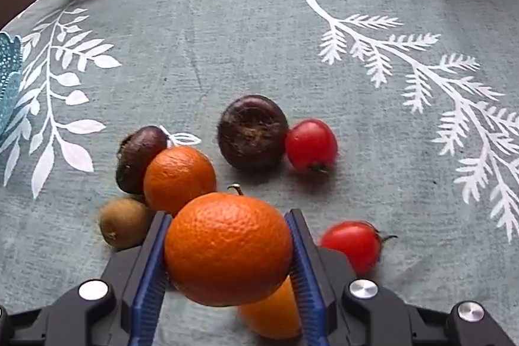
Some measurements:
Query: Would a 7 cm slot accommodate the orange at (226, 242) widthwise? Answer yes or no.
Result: Yes.
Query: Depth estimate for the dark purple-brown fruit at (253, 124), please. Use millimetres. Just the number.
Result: 203
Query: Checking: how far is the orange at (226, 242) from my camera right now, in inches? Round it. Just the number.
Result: 4
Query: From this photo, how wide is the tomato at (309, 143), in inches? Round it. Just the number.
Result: 1
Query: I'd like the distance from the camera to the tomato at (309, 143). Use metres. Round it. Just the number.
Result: 0.19
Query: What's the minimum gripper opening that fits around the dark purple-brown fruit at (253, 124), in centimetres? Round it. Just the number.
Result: 4
